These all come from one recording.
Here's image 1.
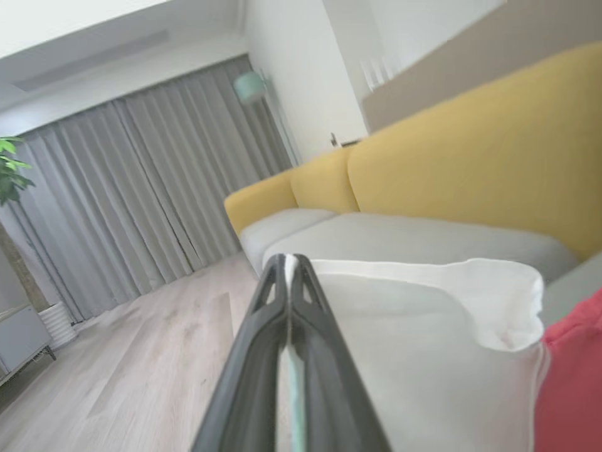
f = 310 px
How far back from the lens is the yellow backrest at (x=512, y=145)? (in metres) 0.73 m
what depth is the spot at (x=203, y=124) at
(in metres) 3.40 m
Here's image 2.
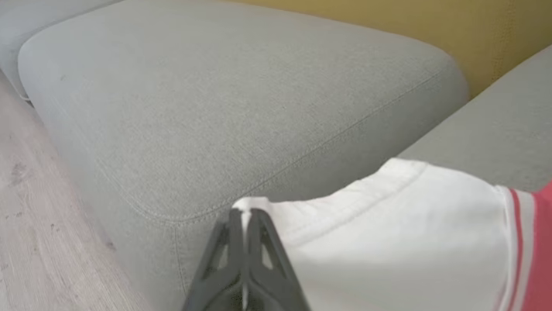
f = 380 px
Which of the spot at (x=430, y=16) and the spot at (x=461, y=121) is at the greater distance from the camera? the spot at (x=430, y=16)
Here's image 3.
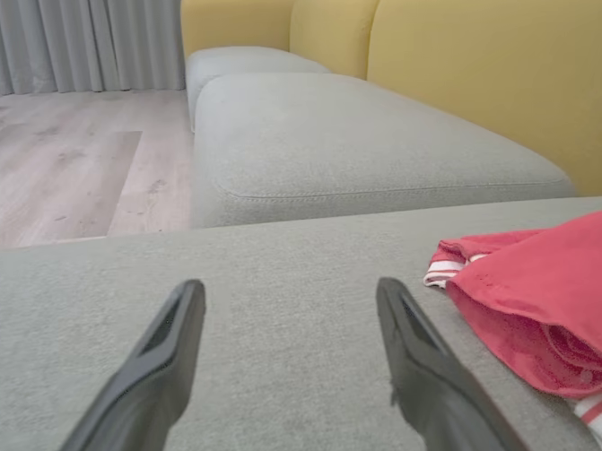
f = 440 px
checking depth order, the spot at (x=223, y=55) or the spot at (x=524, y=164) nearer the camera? the spot at (x=524, y=164)
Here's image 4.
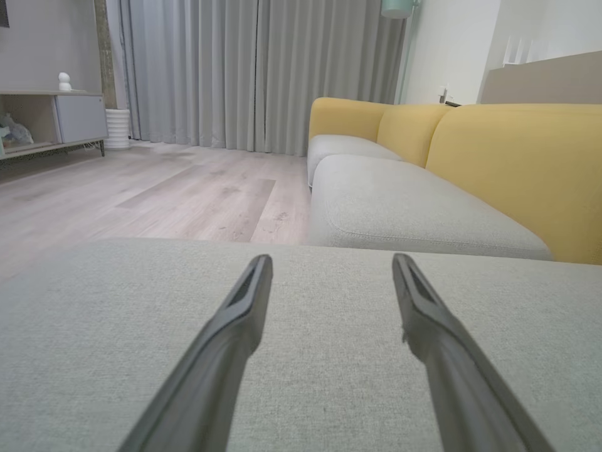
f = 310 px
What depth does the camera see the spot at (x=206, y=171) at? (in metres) 2.49 m
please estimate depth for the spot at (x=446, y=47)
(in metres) 2.18 m
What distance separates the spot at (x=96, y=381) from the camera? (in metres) 0.22 m
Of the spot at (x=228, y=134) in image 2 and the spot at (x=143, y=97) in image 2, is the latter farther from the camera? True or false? true
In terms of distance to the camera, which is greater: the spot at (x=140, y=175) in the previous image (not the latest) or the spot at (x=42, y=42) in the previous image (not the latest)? the spot at (x=42, y=42) in the previous image (not the latest)
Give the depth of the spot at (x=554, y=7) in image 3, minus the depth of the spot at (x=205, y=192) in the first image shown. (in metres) -2.68 m
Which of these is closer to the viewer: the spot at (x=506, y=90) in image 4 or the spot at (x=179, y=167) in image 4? the spot at (x=506, y=90) in image 4
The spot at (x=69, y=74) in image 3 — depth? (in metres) 3.20 m
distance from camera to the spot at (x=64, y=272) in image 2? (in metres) 0.79 m
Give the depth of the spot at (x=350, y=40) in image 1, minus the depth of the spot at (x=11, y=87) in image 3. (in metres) -1.36 m
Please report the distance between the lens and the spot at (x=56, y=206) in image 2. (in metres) 0.98 m
